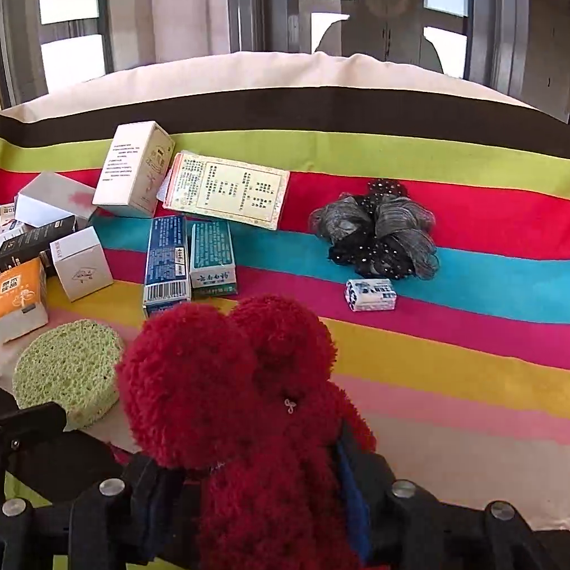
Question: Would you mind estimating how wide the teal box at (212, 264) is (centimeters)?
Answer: I'd put it at 3.0 cm.

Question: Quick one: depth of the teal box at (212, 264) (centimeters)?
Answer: About 22.2 cm.

